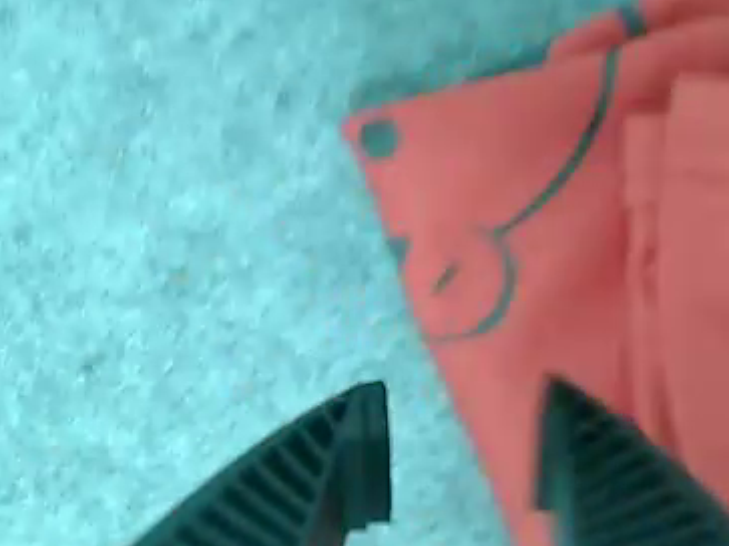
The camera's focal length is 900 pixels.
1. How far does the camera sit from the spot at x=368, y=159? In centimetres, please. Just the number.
19.5
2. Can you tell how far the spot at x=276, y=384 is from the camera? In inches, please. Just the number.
8.6
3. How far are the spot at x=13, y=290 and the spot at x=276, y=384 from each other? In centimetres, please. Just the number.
6.6
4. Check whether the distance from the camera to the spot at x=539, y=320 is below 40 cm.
yes
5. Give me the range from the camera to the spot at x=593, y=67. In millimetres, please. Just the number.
183
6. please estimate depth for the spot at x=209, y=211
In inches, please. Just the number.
8.4
